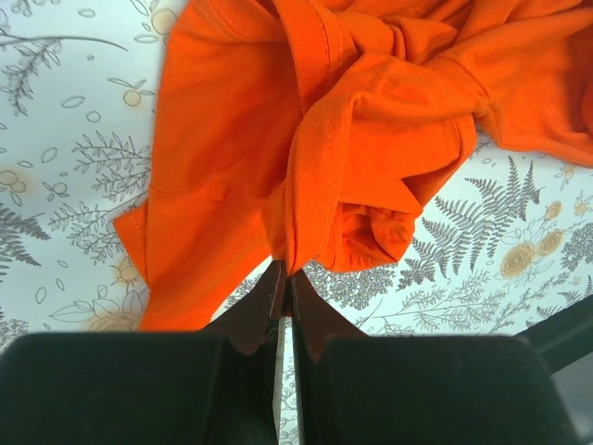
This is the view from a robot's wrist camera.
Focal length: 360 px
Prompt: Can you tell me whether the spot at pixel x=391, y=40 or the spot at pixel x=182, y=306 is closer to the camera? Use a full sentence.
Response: For the spot at pixel x=391, y=40 versus the spot at pixel x=182, y=306, closer to the camera is the spot at pixel x=391, y=40.

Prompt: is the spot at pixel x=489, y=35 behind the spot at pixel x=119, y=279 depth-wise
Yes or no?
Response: No.

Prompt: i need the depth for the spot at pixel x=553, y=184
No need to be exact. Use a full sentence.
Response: The picture puts the spot at pixel x=553, y=184 at a depth of 0.33 metres.

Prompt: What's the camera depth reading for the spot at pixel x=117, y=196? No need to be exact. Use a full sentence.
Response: The scene depth at the spot at pixel x=117, y=196 is 0.21 metres.

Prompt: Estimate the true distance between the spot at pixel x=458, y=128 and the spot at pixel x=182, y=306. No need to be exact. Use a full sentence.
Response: The vector from the spot at pixel x=458, y=128 to the spot at pixel x=182, y=306 has a length of 0.19 metres.

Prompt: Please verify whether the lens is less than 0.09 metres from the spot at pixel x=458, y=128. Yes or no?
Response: No.

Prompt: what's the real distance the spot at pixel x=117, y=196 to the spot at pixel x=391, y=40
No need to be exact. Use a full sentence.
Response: The distance of the spot at pixel x=117, y=196 from the spot at pixel x=391, y=40 is about 0.18 metres.

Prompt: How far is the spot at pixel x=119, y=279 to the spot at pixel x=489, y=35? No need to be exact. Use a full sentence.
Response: A straight line from the spot at pixel x=119, y=279 to the spot at pixel x=489, y=35 would be 0.27 metres long.

